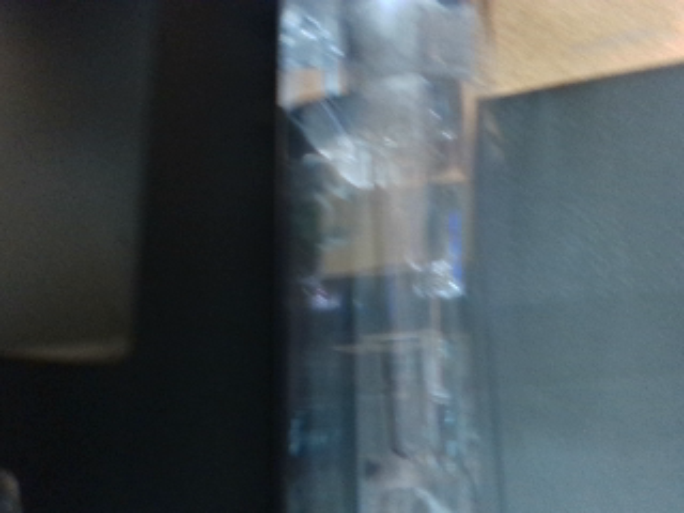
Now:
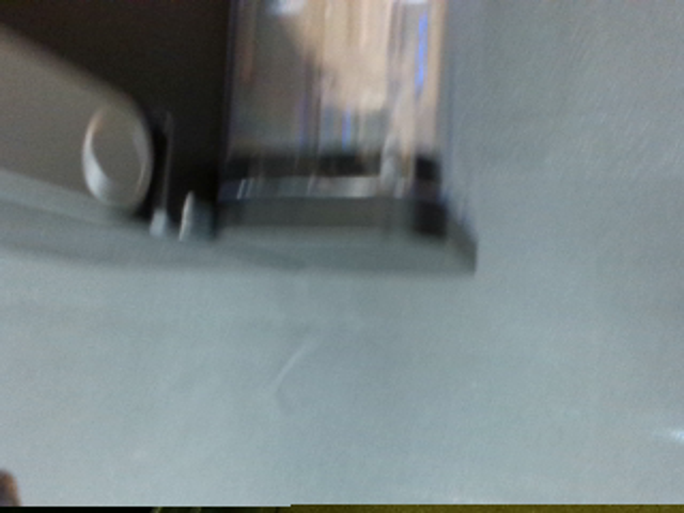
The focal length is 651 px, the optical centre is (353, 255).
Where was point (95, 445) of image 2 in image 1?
out of view
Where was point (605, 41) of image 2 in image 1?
[632, 305]
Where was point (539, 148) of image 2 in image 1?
[582, 417]
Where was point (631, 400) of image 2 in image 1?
out of view
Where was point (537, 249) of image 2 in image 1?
out of view
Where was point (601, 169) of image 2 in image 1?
[649, 441]
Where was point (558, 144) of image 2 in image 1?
[601, 413]
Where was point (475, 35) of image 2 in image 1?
[499, 298]
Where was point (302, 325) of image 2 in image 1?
out of view
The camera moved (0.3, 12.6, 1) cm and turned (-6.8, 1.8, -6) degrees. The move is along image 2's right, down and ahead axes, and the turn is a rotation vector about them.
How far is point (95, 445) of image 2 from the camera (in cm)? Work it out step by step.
In image 1: out of view, so can't triangulate
Depth by eye ≈ 45.1 cm
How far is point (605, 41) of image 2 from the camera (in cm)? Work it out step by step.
In image 1: (632, 305)
Lens distortion: small
Without the rotation = (632, 305) rotated by (6.8, -1.8, 6) degrees = (604, 255)
Shift in y = 255 - 41 = 214 px
Pixels from centre = 255 - 255 = 0 px
Depth = (focal length · move down - pixels from centre · move ahead) / shift = (651 · 12.6 - 0 · 1) / 214 = (8202.6 - 0) / 214 = 8202.6 / 214 = 38.3 cm
